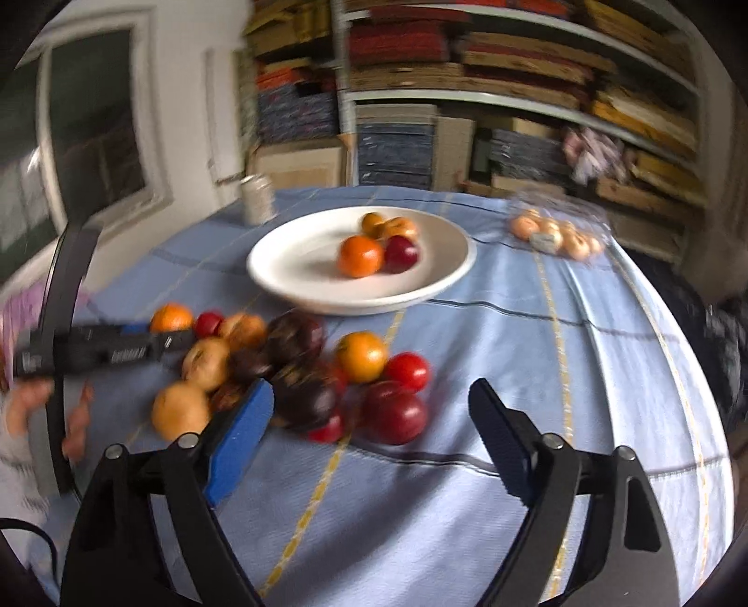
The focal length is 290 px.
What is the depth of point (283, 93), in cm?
125.9
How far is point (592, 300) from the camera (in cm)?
26.8
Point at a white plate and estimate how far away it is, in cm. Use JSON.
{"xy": [292, 262], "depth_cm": 34.7}
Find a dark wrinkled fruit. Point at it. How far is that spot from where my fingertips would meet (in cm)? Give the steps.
Where the fingertips would meet: at (371, 386), depth: about 12.9 cm
Dark wrinkled fruit: at (294, 334), depth: about 18.8 cm
Ahead = object depth - fingertip depth = 18.8 - 12.9 = 5.9 cm
Right of the fingertips: about -5.1 cm
Down from the fingertips: about -1.9 cm
Distance = sqrt(ahead^2 + right^2 + down^2) = sqrt(5.9^2 + (-5.1)^2 + (-1.9)^2) = 8.0 cm
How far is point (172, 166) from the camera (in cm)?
105.0
